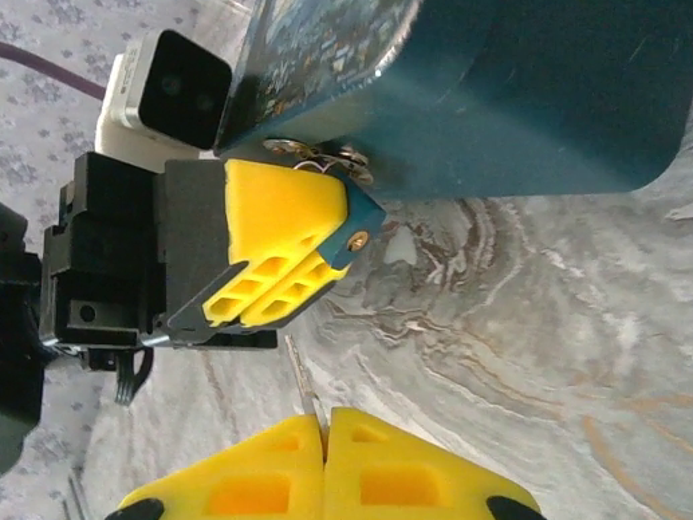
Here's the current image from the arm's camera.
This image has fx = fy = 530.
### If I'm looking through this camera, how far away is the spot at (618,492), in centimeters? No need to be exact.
Estimated at 14 cm.

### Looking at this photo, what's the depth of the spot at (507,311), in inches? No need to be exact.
Somewhere near 7 in.

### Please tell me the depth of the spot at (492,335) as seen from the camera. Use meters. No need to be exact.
Roughly 0.18 m from the viewpoint.

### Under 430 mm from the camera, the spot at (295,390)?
Yep

